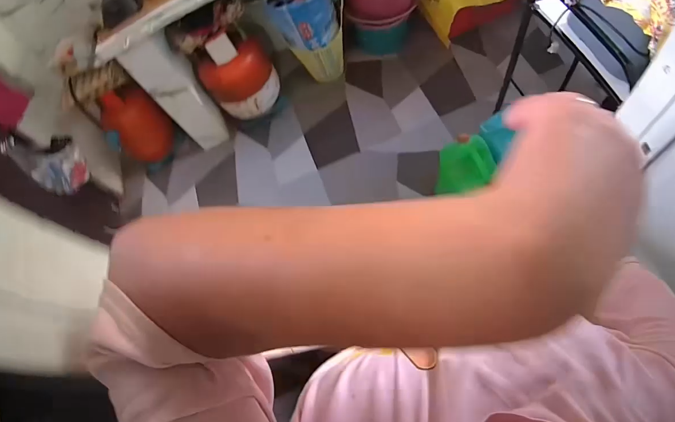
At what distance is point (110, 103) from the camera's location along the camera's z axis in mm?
1260

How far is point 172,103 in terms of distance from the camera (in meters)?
1.33

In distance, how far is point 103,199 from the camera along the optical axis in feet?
5.71

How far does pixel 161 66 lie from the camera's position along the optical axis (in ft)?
3.87

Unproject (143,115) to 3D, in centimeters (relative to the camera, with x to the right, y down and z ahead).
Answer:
(-89.1, -40.7, 138.3)

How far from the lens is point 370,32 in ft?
4.89

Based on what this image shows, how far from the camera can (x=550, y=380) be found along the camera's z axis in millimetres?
181

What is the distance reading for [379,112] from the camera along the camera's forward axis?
5.118ft

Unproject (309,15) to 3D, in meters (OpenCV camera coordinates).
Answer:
(-0.116, -0.735, 1.183)

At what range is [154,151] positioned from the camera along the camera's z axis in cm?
158.4

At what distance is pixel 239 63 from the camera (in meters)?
1.30
